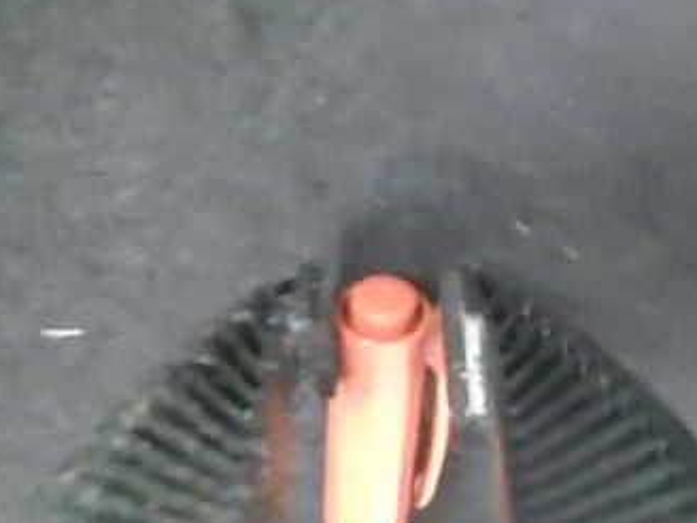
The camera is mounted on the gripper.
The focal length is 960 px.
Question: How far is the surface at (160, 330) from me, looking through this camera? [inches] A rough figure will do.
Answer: Roughly 6in.

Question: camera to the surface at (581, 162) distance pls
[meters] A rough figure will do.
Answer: Roughly 0.12m.

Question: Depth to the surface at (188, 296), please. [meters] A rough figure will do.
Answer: Roughly 0.14m.

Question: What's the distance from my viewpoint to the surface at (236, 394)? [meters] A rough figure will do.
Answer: Roughly 0.10m.

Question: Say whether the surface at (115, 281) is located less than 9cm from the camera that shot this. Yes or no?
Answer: No.

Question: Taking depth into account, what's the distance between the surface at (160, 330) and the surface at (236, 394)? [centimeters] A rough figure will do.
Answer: Roughly 4cm.

